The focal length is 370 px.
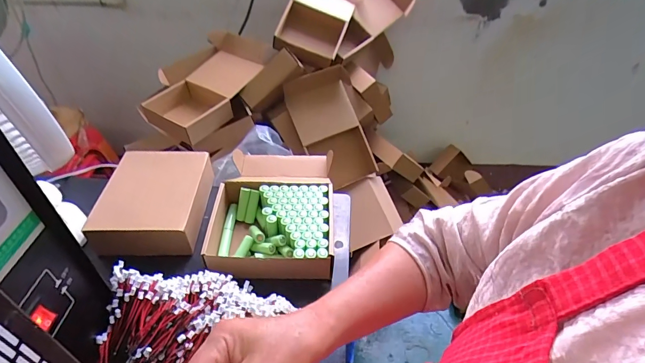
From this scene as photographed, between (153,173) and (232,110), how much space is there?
447 millimetres

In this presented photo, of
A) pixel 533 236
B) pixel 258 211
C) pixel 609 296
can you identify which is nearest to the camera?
pixel 609 296

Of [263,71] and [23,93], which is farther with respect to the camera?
[263,71]

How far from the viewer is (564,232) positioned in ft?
0.753

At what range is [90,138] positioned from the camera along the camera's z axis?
1215 millimetres

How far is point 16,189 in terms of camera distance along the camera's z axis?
0.899ft

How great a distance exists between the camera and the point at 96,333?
38.4cm

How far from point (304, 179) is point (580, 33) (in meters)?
1.077

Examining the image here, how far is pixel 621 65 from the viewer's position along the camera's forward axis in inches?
51.65

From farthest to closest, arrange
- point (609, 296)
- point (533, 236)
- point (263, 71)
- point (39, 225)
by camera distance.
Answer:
point (263, 71)
point (39, 225)
point (533, 236)
point (609, 296)

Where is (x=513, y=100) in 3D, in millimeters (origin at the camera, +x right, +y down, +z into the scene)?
(646, -273, 1260)

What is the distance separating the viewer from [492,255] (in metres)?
0.314

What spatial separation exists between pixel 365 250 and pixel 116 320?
0.624m

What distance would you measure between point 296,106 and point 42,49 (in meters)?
1.284

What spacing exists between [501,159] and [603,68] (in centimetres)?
44.7

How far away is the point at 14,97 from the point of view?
34.9cm

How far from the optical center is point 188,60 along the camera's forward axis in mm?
1302

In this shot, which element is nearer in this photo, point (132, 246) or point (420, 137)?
point (132, 246)

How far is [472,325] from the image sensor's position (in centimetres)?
27.5

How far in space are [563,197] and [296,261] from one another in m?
0.296

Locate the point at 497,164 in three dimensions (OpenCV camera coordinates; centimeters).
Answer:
(71.3, -7.1, 152.2)

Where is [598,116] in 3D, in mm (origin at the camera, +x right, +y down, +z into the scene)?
(1038, -246, 1404)
